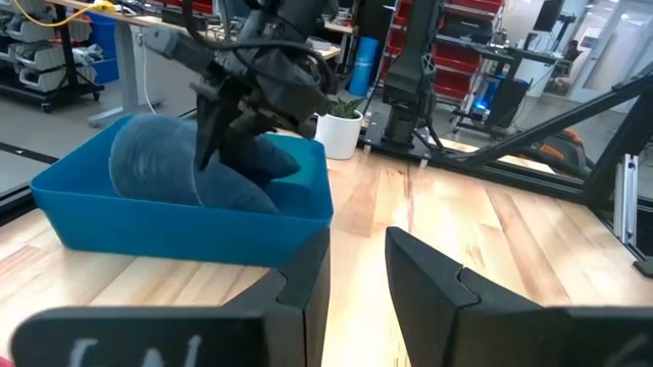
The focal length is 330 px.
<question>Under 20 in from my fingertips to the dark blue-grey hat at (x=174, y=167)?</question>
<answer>yes</answer>
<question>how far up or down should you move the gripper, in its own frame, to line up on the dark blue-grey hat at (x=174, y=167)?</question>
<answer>1.2 in down</answer>
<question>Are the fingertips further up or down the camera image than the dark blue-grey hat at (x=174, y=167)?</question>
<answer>down</answer>
